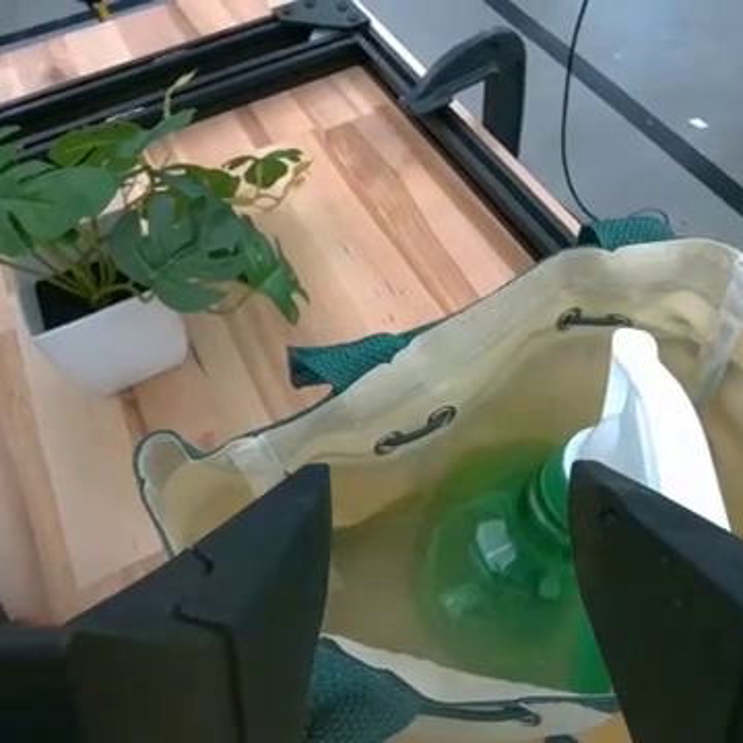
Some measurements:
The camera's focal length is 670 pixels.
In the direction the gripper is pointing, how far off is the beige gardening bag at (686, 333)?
4.8 inches or so.
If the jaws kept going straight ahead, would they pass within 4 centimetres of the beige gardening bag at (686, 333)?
No
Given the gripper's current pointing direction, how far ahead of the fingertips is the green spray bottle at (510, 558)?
That'd be 3.9 inches.
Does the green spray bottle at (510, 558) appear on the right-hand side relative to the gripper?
Yes
